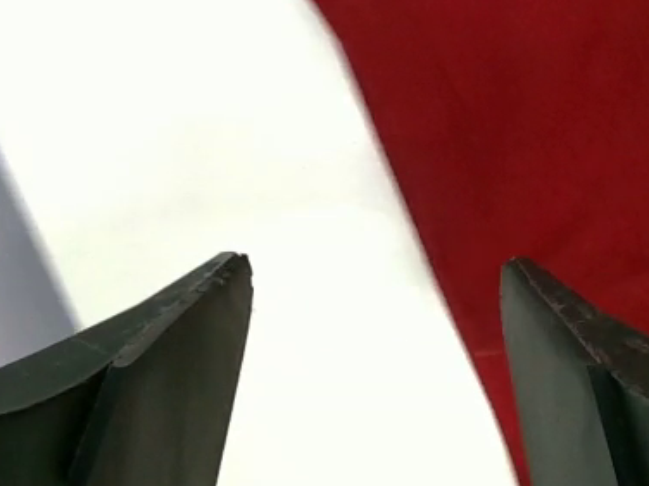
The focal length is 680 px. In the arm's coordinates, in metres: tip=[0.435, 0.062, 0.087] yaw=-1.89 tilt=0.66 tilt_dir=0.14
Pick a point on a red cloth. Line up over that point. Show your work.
Red cloth: at (639, 28)
Going straight down, the gripper lands at: (450, 172)
Gap right in the image: about 0.052 m
Gap up in the image: about 0.046 m
Image right, in the arm's axes = (cos(yaw), sin(yaw)) = (cos(-1.89), sin(-1.89)) = (-0.314, -0.949)
Image up, in the arm's axes = (-sin(yaw), cos(yaw)) = (0.949, -0.314)
Move = gap right * image right + gap up * image up = 0.052 * (-0.314, -0.949) + 0.046 * (0.949, -0.314) = (0.027, -0.064) m
Goal = tip + move = (0.435, 0.062) + (0.027, -0.064) = (0.462, -0.002) m
Length of the move = sqrt(0.027^2 + (-0.064)^2) = 0.069 m
Already lined up (within 0.02 m)? 0.069 >= 0.02, so no
